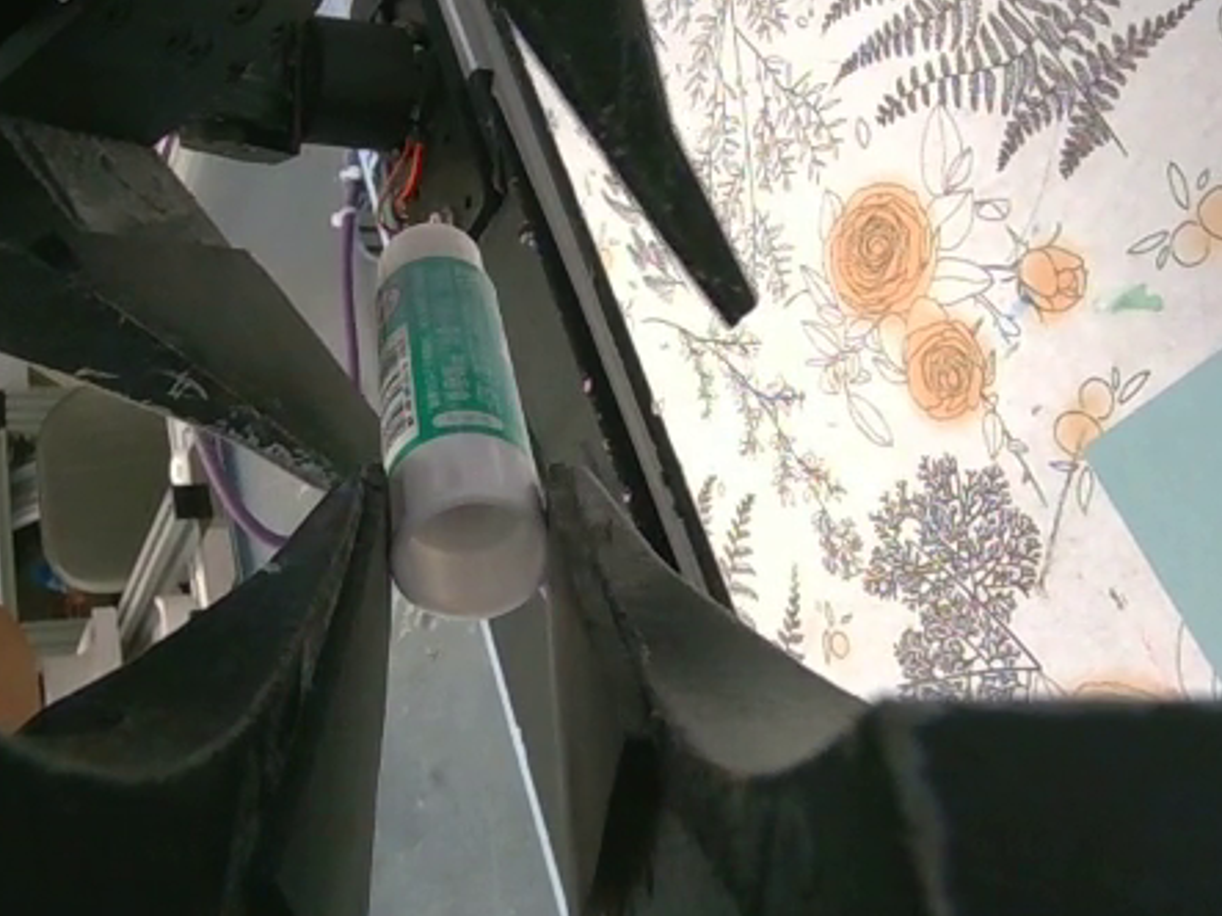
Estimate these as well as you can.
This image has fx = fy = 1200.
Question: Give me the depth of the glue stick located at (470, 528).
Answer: 13.8 cm

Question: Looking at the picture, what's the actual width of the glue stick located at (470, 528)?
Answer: 1.8 cm

